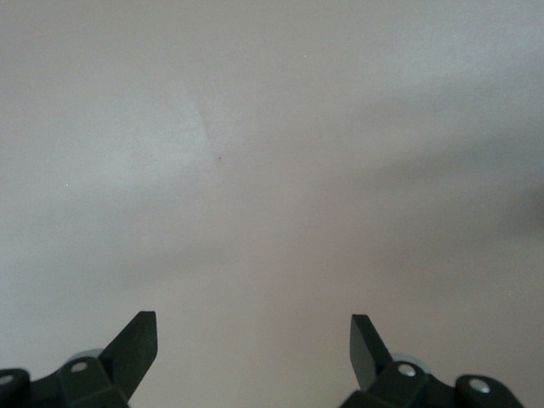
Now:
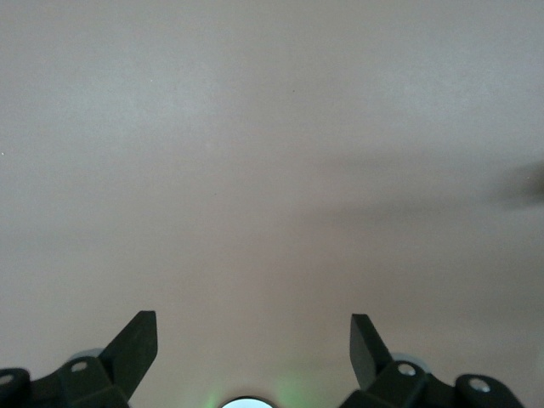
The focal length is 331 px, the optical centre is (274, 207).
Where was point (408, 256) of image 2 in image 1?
[419, 320]
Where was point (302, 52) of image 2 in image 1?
[216, 111]
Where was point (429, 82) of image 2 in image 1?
[388, 103]
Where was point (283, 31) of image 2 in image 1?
[187, 93]
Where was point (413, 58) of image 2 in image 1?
[357, 79]
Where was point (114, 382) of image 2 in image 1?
on the gripper
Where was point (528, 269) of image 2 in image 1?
out of view
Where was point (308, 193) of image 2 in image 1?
[271, 269]
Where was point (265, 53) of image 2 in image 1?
[175, 125]
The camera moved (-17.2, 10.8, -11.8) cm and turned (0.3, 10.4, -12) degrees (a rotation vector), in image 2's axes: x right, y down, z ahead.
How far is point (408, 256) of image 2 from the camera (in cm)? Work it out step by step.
Same point in image 1: (419, 320)
Lens distortion: small
Corrected for the turn = (419, 320) rotated by (-0.3, -10.4, 12) degrees = (328, 336)
Shift in x = 328 - 408 = -80 px
Pixels from centre = 328 - 274 = 54 px
Depth = (focal length * move right - pixels from centre * move ahead) / shift = (331 * (-17.2) - 54 * (-11.8)) / (-80) = (-5693.2 - (-637.2)) / (-80) = -5056 / (-80) = 63.2 cm
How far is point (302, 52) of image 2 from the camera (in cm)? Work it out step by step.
Same point in image 1: (216, 111)
Lens distortion: small
Corrected for the turn = (216, 111) rotated by (-0.3, -10.4, 12) degrees = (174, 92)
Shift in x = 174 - 302 = -128 px
Pixels from centre = 174 - 274 = -100 px
Depth = (focal length * move right - pixels from centre * move ahead) / shift = (331 * (-17.2) - (-100) * (-11.8)) / (-128) = (-5693.2 - 1180) / (-128) = -6873.2 / (-128) = 53.7 cm
